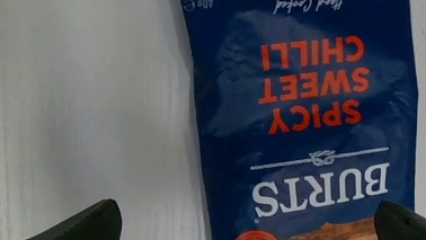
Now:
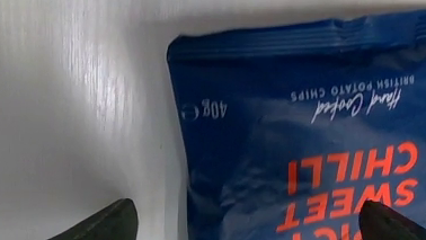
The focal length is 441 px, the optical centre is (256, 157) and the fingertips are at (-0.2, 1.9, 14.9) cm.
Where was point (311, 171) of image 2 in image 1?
[280, 54]
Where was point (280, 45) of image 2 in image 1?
out of view
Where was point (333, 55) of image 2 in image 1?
out of view
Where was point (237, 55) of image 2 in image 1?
out of view
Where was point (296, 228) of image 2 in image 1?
[275, 103]
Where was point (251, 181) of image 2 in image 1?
[234, 55]
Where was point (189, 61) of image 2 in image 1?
out of view
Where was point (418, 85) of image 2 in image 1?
out of view
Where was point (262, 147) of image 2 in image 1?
[240, 30]
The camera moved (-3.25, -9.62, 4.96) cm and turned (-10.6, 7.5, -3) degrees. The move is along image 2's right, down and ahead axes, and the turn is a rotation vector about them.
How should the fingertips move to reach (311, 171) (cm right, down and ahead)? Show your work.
Match in image 1: (280, 54)
Lens distortion: small
Corrected for the turn = (280, 54) rotated by (10.6, -7.5, 3) degrees = (230, -37)
Shift in y = -37 - 171 = -208 px
Pixels from centre = -37 - 157 = -194 px
Depth = (focal length · move down - pixels from centre · move ahead) / shift = (441 · (-9.62) - (-194) · 4.96) / (-208) = (-4242.42 - (-962.24)) / (-208) = -3280.18 / (-208) = 15.8 cm
Right of the camera = (x - centre x) · depth / focal length = (311 - 256) · 15.8 / 441 = 2.0 cm
Down from the camera = (y - centre y) · depth / focal length = (171 - 157) · 15.8 / 441 = 0.5 cm
From the fingertips = (right, down, depth) - fingertips = (2.0, 0.5, 15.8) - (-0.2, 1.9, 14.9) = (2.2, -1.4, 0.9) cm
Would closing now pinch that exact spot? no
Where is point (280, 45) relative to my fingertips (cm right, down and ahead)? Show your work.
Match in image 1: out of view, so can't triangulate
Depth by eye ≈ 13.9 cm
Right of the camera = (x - centre x) · depth / focal length = (280 - 256) · 13.9 / 441 = 0.8 cm
Down from the camera = (y - centre y) · depth / focal length = (45 - 157) · 13.9 / 441 = -3.5 cm
From the fingertips = (right, down, depth) - fingertips = (0.8, -3.5, 13.9) - (-0.2, 1.9, 14.9) = (1.0, -5.4, -1.0) cm
Would closing now pinch that exact spot? no
